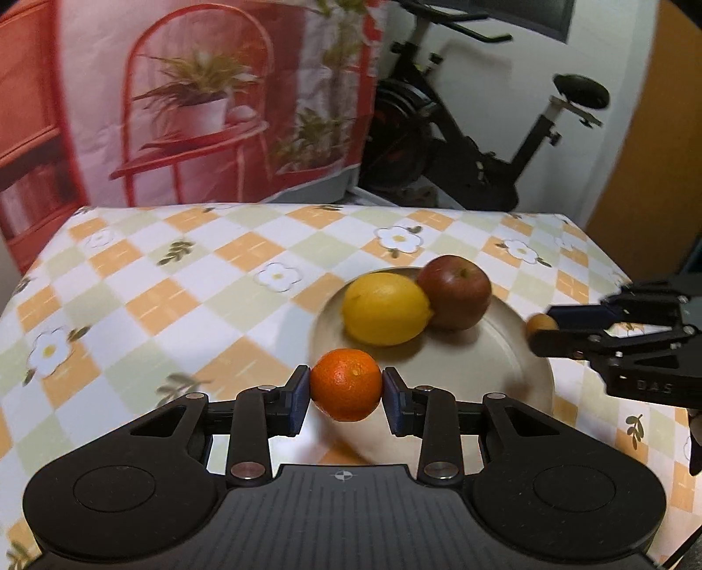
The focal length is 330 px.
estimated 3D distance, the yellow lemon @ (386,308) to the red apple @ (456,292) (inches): 2.4
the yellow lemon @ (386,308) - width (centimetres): 6.5
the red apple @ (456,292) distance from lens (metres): 0.243
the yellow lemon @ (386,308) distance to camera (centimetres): 22.9
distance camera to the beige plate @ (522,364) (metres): 0.249
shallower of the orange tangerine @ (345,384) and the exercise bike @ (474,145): orange tangerine
